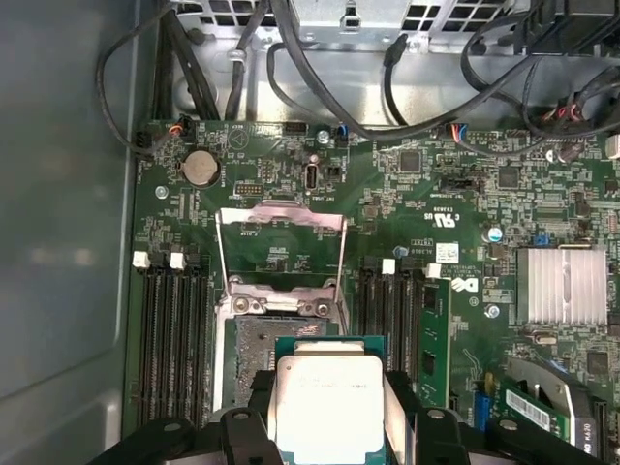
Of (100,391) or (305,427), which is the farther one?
(100,391)

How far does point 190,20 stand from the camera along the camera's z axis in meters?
0.234

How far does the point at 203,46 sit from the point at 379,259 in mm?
177

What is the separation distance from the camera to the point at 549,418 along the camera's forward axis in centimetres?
15.7

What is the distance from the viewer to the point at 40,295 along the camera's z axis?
0.155m

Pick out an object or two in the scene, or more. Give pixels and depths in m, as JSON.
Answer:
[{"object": "green motherboard", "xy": [436, 194], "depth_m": 0.225}, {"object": "cpu cover", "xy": [282, 214], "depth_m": 0.223}, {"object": "finned heat sink", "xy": [557, 285], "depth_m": 0.209}]

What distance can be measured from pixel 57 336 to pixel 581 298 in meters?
0.263

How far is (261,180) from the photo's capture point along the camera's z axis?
0.227m

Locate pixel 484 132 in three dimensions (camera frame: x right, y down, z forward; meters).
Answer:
(0.105, -0.062, 0.226)

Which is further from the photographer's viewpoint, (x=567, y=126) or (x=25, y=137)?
(x=567, y=126)

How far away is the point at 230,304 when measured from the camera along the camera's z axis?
0.218m

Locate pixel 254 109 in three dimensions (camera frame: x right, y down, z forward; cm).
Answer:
(-3.4, -8.1, 24.4)

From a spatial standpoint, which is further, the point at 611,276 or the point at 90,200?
the point at 611,276

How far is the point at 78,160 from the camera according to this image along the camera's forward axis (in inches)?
6.97

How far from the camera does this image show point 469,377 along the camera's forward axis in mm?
219

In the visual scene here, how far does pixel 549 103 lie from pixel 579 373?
16.0 cm

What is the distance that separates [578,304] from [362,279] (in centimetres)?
11.8

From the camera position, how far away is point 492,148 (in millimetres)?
226
